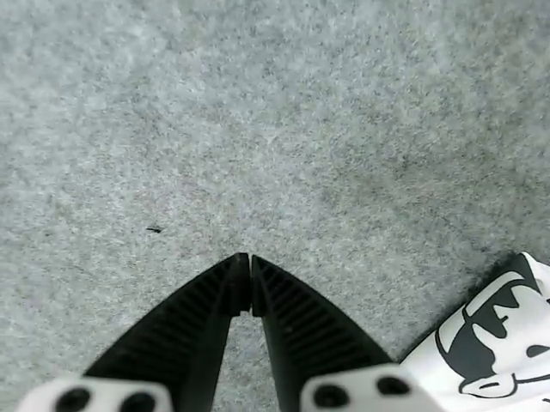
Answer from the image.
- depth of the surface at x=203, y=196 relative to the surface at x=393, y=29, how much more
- 1.1 inches
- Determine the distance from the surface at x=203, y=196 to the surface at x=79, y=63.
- 3.0 inches
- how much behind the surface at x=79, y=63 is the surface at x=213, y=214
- 1.1 inches
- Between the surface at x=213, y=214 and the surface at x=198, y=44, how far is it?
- 3.0 inches
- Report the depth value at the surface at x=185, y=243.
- 7.6 inches
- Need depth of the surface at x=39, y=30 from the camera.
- 6.1 inches
